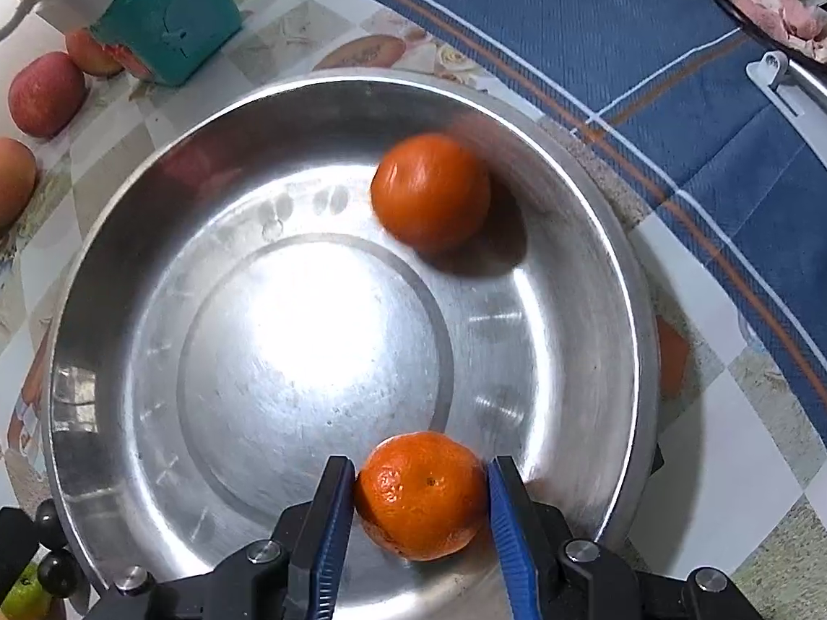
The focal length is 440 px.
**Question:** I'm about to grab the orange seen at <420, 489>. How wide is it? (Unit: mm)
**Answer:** 36 mm.

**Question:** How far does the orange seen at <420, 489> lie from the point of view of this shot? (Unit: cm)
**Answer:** 10.8 cm.

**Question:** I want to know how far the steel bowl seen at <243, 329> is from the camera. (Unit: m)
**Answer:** 0.167 m.

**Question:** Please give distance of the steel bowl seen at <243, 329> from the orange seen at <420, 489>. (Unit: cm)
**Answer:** 10.1 cm.

